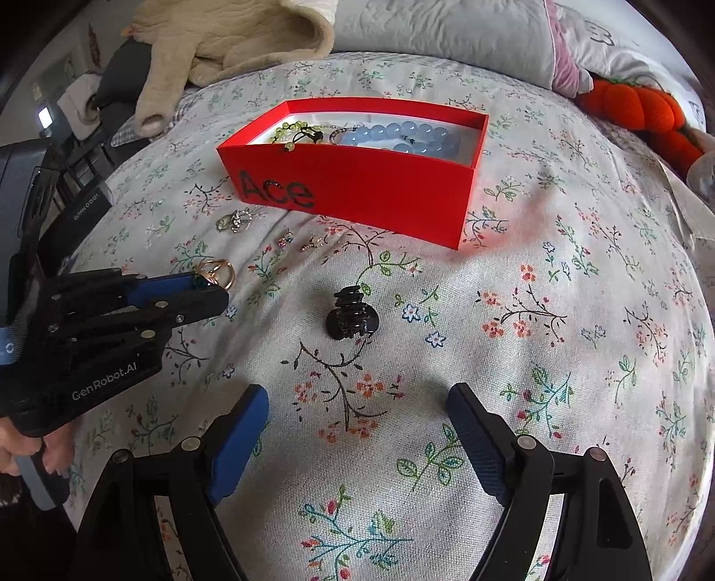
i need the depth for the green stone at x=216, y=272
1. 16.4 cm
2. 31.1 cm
1. 16.4 cm
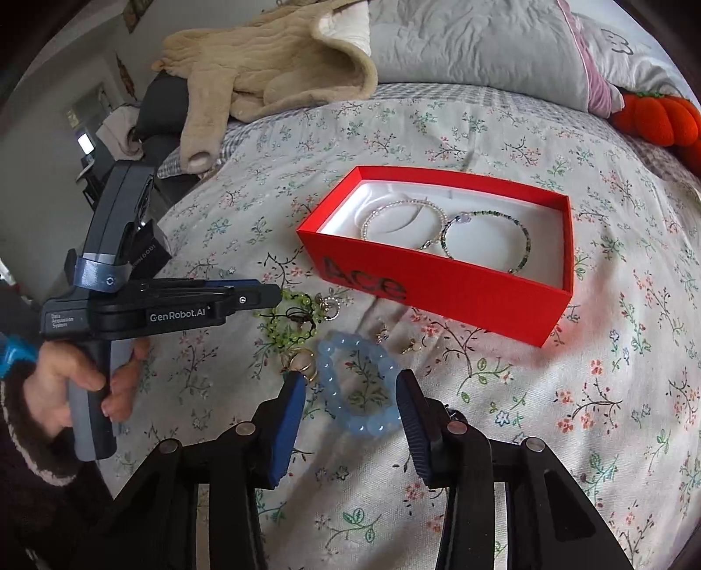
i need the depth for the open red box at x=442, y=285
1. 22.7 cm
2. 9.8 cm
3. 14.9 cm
3. 14.9 cm
